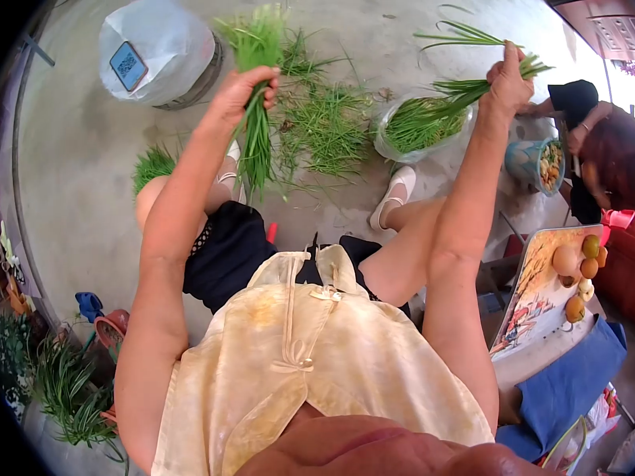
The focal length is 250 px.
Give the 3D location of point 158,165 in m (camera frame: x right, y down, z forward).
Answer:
(-0.562, -0.248, 0.696)

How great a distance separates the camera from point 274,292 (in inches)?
12.34

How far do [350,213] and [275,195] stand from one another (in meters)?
0.27

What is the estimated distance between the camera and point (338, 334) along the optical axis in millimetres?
251

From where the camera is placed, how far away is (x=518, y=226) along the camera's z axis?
892 mm

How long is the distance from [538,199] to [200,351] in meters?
1.42

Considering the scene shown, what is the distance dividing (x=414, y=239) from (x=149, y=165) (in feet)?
2.81

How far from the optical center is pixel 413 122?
0.65m

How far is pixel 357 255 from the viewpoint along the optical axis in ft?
1.92

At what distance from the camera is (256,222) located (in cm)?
55.5

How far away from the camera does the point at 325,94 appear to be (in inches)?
27.21

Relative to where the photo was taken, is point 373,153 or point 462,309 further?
point 373,153

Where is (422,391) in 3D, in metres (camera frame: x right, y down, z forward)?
(0.096, 0.147, 0.183)

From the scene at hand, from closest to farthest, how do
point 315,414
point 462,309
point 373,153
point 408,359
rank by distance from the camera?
point 315,414 < point 408,359 < point 462,309 < point 373,153

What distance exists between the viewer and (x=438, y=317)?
0.848ft

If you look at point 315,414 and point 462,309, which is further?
point 462,309

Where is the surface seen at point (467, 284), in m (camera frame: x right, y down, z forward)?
(0.195, 0.062, 0.273)

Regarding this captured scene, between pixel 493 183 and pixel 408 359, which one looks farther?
pixel 493 183

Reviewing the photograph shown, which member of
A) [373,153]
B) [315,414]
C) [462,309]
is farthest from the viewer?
[373,153]

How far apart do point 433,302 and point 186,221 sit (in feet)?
1.15

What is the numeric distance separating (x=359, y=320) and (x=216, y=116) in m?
0.30

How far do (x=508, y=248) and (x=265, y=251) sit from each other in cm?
118.6

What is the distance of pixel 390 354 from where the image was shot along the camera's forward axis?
0.23 m
